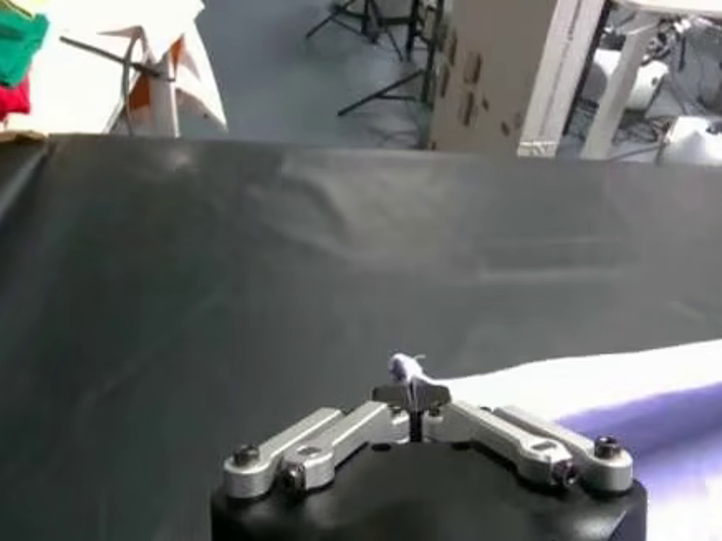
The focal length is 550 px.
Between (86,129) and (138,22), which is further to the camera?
(138,22)

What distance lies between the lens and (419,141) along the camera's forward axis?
85.58 inches

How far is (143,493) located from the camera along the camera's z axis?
0.788 feet

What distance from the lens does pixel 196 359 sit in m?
0.295

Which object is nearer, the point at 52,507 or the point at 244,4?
the point at 52,507

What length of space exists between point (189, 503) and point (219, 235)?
0.182 metres

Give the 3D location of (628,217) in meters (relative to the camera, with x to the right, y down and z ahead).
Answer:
(0.224, -0.044, 0.442)

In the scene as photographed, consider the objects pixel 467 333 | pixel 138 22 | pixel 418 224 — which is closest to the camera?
pixel 467 333

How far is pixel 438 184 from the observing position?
447 millimetres

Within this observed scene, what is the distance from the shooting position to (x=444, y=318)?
0.335 meters

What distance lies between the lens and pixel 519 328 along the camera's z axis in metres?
0.336

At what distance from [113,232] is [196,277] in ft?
0.232

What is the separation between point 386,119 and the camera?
227.9 cm

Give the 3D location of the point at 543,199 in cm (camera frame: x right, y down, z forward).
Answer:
(15.4, -6.0, 44.9)

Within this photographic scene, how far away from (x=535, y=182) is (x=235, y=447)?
0.338 m

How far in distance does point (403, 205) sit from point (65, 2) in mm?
506

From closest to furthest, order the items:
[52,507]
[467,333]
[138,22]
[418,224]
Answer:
[52,507], [467,333], [418,224], [138,22]

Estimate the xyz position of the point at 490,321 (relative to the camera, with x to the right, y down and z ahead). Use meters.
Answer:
(0.081, 0.032, 0.337)

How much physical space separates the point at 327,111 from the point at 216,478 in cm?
217.9

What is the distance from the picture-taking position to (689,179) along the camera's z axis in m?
0.504

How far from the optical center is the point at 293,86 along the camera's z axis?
2.427m

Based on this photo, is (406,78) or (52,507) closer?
(52,507)

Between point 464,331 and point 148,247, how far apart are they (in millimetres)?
207
